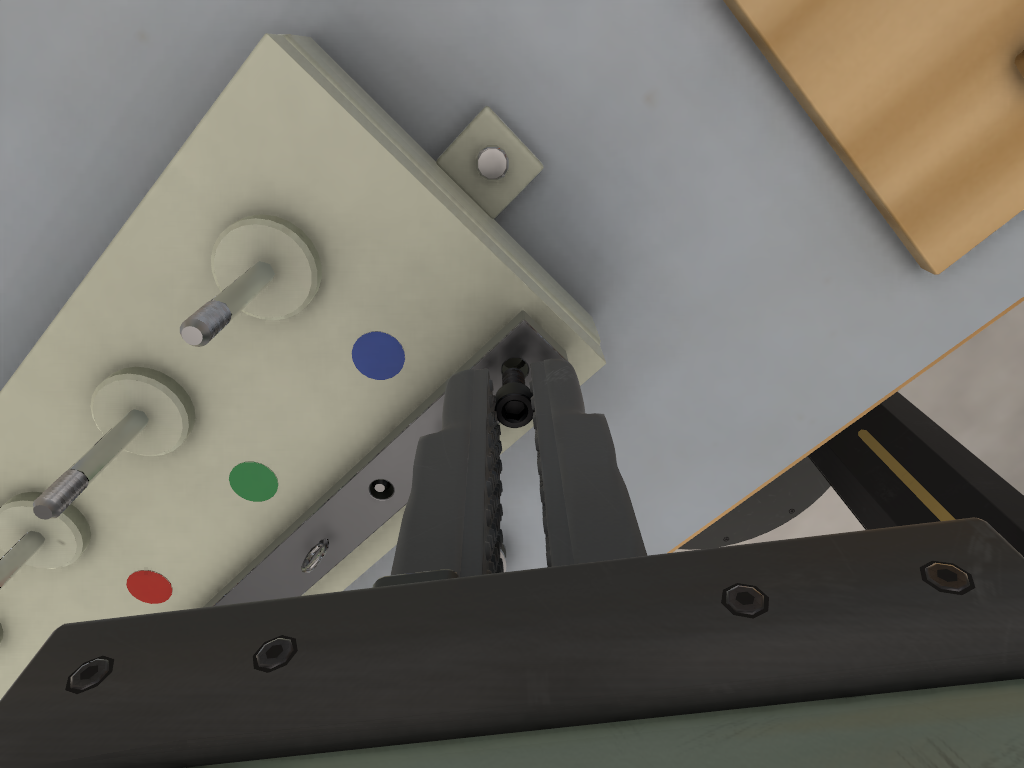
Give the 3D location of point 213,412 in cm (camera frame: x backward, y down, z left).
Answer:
(-19.1, 0.8, 8.8)

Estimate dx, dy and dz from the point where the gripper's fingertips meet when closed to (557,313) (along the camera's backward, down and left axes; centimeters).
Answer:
(-1.7, -2.4, -1.2)

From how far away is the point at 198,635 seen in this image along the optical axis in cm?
7.4

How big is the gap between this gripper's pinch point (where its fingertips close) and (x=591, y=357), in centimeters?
3.3

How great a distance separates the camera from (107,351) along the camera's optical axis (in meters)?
0.182

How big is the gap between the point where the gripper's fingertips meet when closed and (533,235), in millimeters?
66

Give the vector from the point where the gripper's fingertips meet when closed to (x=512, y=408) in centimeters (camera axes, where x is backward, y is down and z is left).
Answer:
(0.3, 0.2, 0.1)

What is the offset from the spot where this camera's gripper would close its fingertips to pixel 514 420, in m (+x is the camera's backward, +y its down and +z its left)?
(0.005, 0.005, 0.000)

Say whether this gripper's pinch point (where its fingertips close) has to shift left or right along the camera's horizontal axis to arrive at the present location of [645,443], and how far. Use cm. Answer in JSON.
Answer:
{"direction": "right", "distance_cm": 4.9}

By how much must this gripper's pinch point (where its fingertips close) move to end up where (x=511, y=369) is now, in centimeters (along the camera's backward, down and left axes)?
(-0.9, -0.8, 0.1)

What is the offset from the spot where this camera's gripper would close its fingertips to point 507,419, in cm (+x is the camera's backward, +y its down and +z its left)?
(0.5, 0.5, 0.2)

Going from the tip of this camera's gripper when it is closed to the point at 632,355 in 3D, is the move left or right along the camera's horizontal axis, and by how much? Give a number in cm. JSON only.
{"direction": "right", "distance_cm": 4.1}

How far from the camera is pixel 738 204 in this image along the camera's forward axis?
20.2 cm

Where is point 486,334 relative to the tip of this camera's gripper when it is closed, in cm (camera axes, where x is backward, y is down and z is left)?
(-1.8, -1.8, 0.8)

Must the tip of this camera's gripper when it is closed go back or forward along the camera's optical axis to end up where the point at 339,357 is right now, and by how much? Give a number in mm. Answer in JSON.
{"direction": "forward", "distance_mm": 20}

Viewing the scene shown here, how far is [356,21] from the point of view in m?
0.178

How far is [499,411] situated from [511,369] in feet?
0.061

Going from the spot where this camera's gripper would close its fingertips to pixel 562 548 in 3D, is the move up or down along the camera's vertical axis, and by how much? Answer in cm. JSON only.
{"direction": "down", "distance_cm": 2.1}
